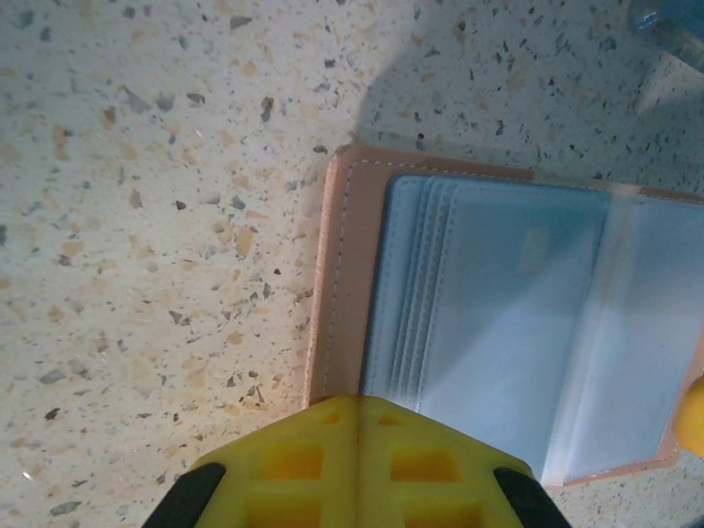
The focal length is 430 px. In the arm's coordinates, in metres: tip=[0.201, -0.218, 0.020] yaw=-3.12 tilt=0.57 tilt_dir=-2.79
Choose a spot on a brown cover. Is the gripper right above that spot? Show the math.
Brown cover: at (360, 171)
Spot straight below the gripper: (334, 395)
Gap right in the image ≈ 0.003 m
Gap up in the image ≈ 0.052 m
Image right, in the arm's axes = (cos(yaw), sin(yaw)) = (cos(-3.12), sin(-3.12)) = (-1.000, -0.022)
Image up, in the arm's axes = (-sin(yaw), cos(yaw)) = (0.022, -1.000)
Move = gap right · image right + gap up · image up = 0.003 · (-1.000, -0.022) + 0.052 · (0.022, -1.000) = (-0.002, -0.052) m
Target = tip + move = (0.201, -0.218) + (-0.002, -0.052) = (0.199, -0.270) m
Distance to move = √((-0.002)² + (-0.052)²) = 0.052 m
Lined up (within 0.02 m)? 0.052 ≥ 0.02, so no
